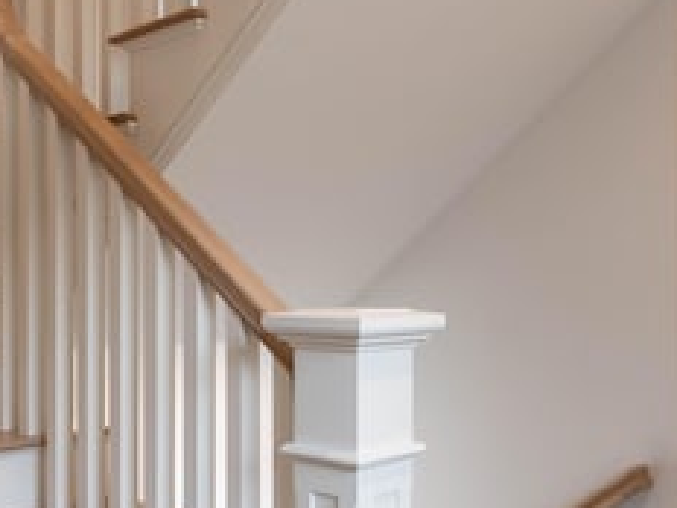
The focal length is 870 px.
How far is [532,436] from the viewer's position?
97.3 inches

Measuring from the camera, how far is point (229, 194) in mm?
2145

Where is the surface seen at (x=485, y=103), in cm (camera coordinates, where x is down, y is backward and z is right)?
(-40, -235, 40)

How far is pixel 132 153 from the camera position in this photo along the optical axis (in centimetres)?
161

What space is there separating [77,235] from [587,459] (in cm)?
148

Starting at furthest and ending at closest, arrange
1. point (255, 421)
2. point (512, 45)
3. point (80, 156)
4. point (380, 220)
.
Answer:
point (380, 220) > point (512, 45) > point (80, 156) > point (255, 421)

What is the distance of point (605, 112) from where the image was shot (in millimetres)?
2360

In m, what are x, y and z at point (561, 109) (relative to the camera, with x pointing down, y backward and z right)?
(-0.40, -2.45, 0.63)

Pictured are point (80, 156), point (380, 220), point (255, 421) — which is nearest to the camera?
point (255, 421)

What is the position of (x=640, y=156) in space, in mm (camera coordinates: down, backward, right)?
(-254, -2289, 797)

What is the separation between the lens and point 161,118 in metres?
1.98

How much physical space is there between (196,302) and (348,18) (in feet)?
2.50

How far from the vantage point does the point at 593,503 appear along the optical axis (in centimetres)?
223

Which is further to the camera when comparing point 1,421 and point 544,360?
point 544,360

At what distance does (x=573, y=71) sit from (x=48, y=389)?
1587mm

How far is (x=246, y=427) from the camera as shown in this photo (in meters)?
1.39

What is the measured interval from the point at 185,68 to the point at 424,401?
1326 millimetres

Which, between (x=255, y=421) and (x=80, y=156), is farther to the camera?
(x=80, y=156)

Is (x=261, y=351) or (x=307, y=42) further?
(x=307, y=42)

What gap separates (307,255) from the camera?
255 cm

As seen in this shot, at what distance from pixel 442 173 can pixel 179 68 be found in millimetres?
902

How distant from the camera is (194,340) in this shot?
1450 millimetres

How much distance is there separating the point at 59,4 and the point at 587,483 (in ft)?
6.06
